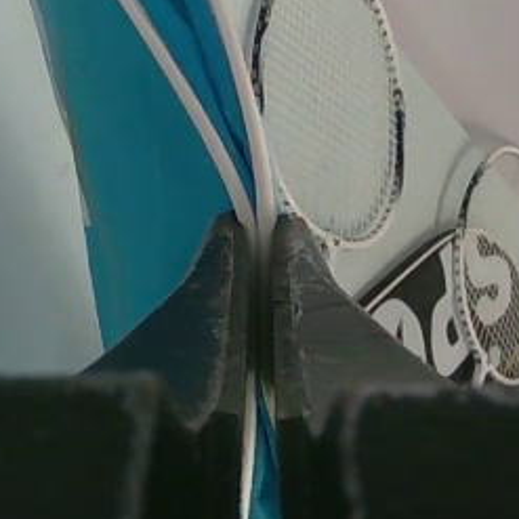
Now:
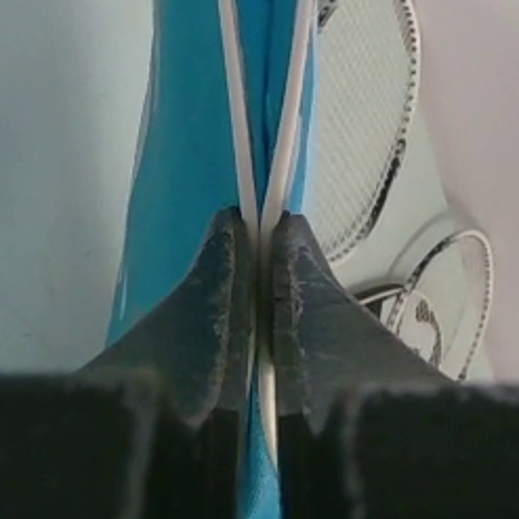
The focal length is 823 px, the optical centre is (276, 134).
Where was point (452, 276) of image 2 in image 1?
[502, 200]
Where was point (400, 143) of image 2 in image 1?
[396, 94]
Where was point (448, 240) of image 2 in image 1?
[481, 167]
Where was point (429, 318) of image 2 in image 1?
[494, 250]
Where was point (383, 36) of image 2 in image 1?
out of view
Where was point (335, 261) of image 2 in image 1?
[376, 235]
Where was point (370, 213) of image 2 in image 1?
[394, 172]
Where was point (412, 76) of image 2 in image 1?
[381, 26]
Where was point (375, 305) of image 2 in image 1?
[429, 262]
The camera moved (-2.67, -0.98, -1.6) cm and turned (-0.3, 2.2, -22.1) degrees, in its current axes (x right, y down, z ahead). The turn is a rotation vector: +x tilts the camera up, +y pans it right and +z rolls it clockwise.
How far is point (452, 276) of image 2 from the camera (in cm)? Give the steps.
In image 1: (502, 200)
Lens distortion: small
With the camera's turn undone = (502, 200) rotated by (0.3, -2.2, 22.1) degrees = (429, 269)
Disparity in x = 429 - 452 = -23 px
Pixels from centre = 429 - 276 = 153 px
Depth = (focal length × move right - pixels from centre × move ahead) / disparity = (823 × (-2.67) - 153 × (-1.6)) / (-23) = (-2197.41 - (-244.8)) / (-23) = -1952.61 / (-23) = 84.9 cm
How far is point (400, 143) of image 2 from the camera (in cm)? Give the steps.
In image 1: (396, 94)
Lens distortion: small
With the camera's turn undone = (396, 94) rotated by (0.3, -2.2, 22.1) degrees = (372, 132)
Disparity in x = 372 - 400 = -28 px
Pixels from centre = 372 - 276 = 96 px
Depth = (focal length × move right - pixels from centre × move ahead) / disparity = (823 × (-2.67) - 96 × (-1.6)) / (-28) = (-2197.41 - (-153.6)) / (-28) = -2043.81 / (-28) = 73.0 cm
